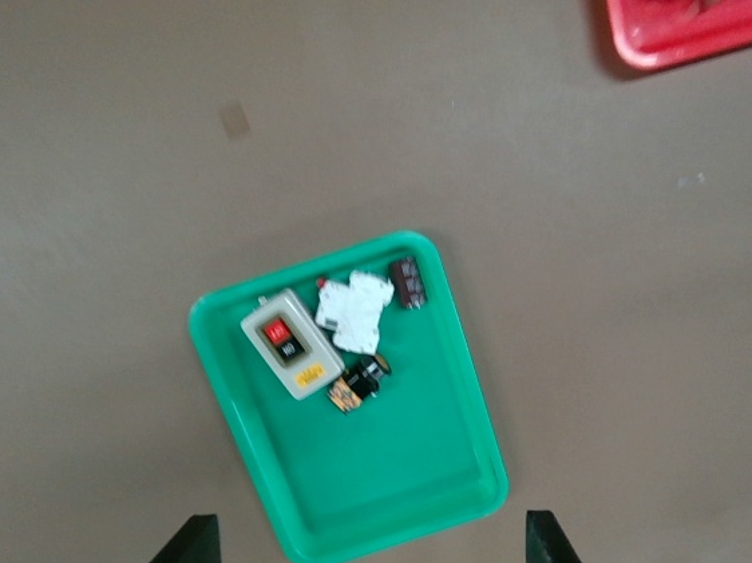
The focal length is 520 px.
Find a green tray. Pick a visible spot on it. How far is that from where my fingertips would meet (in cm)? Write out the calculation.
Where the fingertips would meet: at (375, 522), depth ≈ 16.4 cm
Green tray: at (396, 471), depth ≈ 59.6 cm
Ahead = object depth - fingertip depth = 59.6 - 16.4 = 43.2 cm
Right of the fingertips ≈ -0.3 cm
Down from the fingertips ≈ 10.4 cm
Distance = sqrt(ahead^2 + right^2 + down^2) = sqrt(43.2^2 + (-0.3)^2 + 10.4^2) = 44.4 cm
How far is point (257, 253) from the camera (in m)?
0.535
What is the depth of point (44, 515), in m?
0.581
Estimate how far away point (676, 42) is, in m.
0.522
